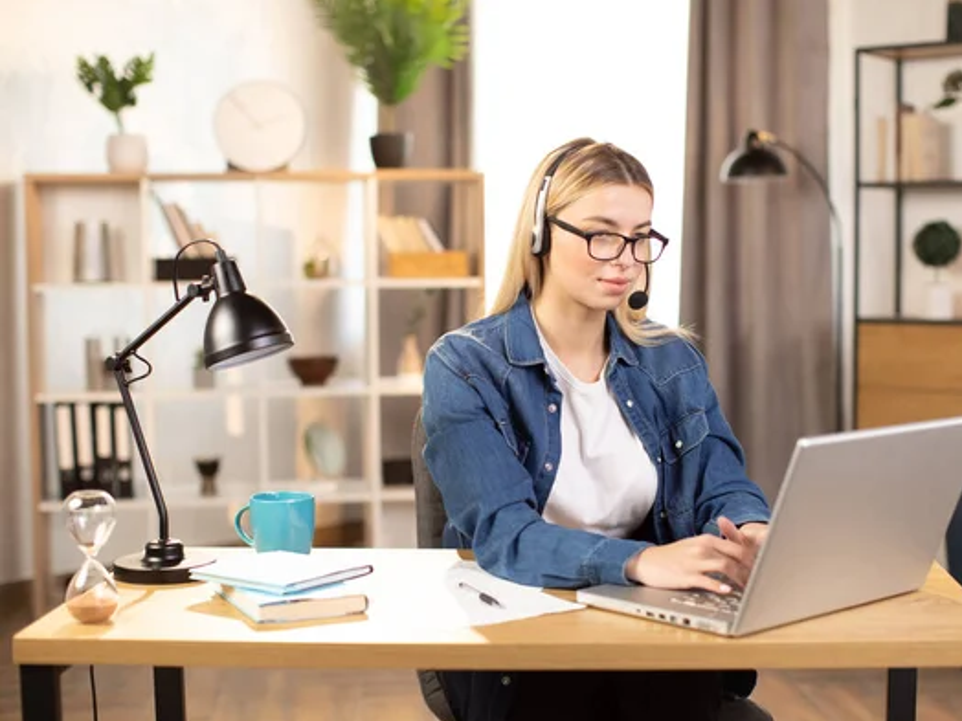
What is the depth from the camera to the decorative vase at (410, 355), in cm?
503.5
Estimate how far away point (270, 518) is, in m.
1.98
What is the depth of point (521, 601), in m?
1.79
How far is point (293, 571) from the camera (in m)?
1.82
